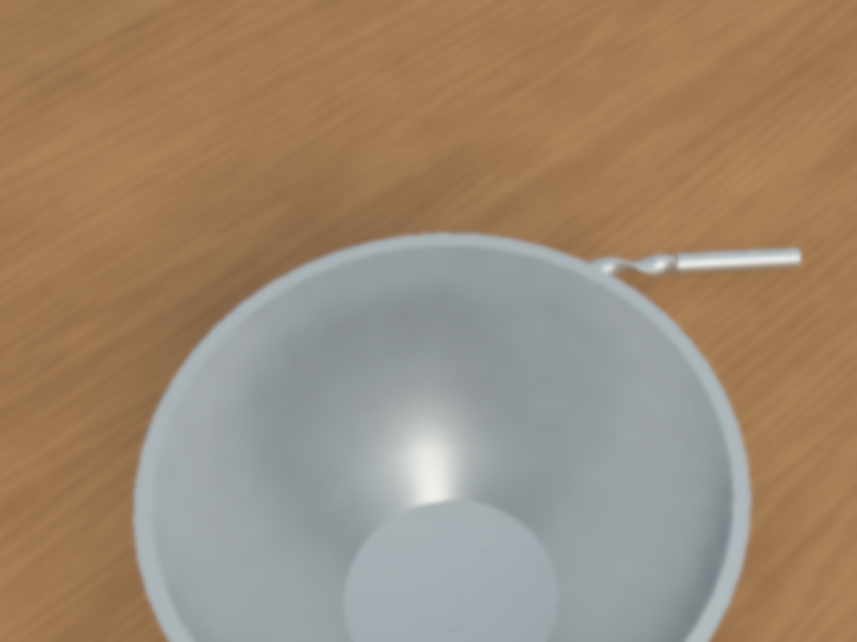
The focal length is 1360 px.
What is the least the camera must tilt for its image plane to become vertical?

roughly 55 deg

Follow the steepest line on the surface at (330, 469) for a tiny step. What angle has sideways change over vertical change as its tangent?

roughly 41 deg

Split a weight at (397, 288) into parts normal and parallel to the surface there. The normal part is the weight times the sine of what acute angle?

roughly 10 deg

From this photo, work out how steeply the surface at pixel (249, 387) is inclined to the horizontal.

roughly 74 deg

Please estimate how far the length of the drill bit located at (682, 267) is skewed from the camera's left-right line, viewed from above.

roughly 3 deg

